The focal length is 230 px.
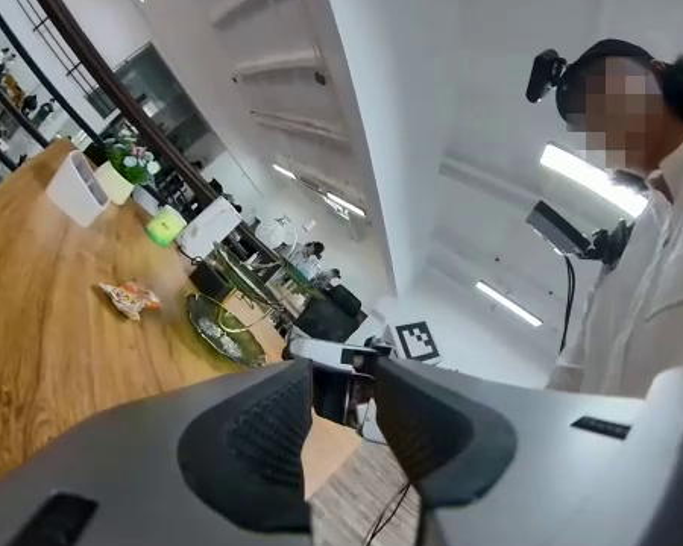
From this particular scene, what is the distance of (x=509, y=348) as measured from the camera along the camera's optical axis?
4043 mm

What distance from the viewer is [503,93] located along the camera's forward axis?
1.61 meters

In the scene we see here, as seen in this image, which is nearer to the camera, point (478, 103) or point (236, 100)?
point (478, 103)

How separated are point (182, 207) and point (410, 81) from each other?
3887 mm

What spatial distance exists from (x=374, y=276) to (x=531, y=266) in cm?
320.6

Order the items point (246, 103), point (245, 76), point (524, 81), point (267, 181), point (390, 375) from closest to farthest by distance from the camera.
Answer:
1. point (390, 375)
2. point (524, 81)
3. point (245, 76)
4. point (246, 103)
5. point (267, 181)

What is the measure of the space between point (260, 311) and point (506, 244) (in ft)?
12.09

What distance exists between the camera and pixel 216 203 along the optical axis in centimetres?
75.8

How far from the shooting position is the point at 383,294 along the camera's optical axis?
514.4 cm

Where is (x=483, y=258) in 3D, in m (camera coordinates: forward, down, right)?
(3.773, -0.223, 2.565)

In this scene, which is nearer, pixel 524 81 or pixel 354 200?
pixel 524 81

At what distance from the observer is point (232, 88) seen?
429.6cm

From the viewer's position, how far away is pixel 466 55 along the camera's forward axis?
1534 millimetres

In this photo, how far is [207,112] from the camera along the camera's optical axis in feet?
14.20

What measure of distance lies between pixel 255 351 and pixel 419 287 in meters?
4.91

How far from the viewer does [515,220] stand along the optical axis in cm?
271.4

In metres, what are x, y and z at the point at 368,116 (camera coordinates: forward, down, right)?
(1.572, -1.244, 0.214)

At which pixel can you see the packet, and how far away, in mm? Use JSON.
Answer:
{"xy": [128, 299], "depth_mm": 295}
